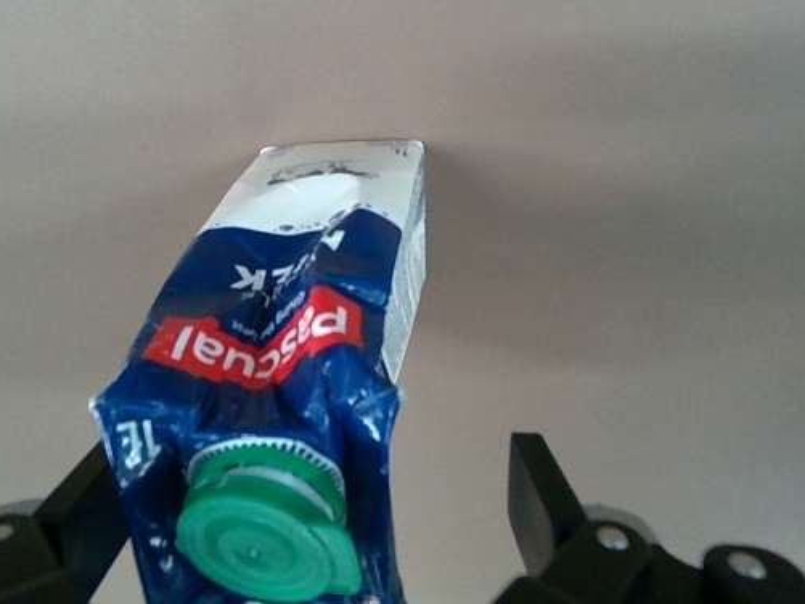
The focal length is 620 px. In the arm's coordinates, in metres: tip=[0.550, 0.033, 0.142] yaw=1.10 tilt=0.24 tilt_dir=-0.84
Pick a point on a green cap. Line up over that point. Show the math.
Green cap: at (261, 524)
Where the gripper would land: (374, 243)
Gap right in the image ≈ -0.006 m
Gap up in the image ≈ 0.024 m (as if seen from straight overhead; perspective puts the point's pixel below the landing spot)
Image right, in the arm's axes = (cos(yaw), sin(yaw)) = (cos(1.10), sin(1.10)) = (0.454, 0.891)
Image up, in the arm's axes = (-sin(yaw), cos(yaw)) = (-0.891, 0.454)
Move = gap right × image right + gap up × image up = -0.006 × (0.454, 0.891) + 0.024 × (-0.891, 0.454) = (-0.024, 0.006) m
New position = tip + move = (0.550, 0.033) + (-0.024, 0.006) = (0.526, 0.039) m
Distance to move = √((-0.024)² + 0.006²) = 0.025 m
Lined up before moving (within 0.02 m)? 0.025 ≥ 0.02, so no
